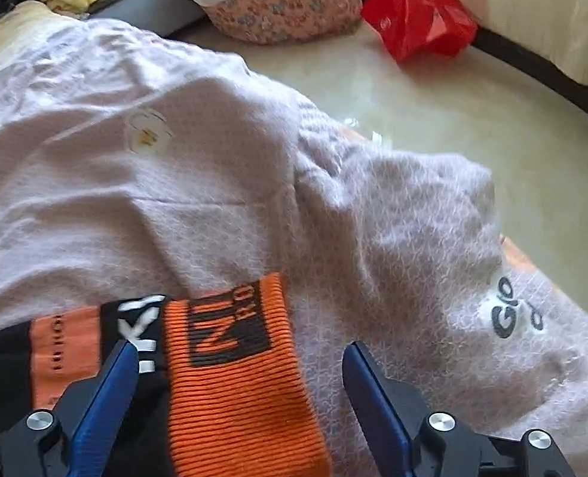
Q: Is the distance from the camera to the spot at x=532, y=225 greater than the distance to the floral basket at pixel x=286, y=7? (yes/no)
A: No
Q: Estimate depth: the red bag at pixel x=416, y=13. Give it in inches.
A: 35.0 inches
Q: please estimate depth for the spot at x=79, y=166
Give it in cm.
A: 18.7 centimetres
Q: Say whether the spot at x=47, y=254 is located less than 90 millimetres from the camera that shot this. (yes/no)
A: No
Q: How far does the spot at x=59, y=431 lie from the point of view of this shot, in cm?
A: 6.0 centimetres
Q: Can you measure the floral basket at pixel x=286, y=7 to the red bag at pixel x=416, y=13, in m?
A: 0.411 metres
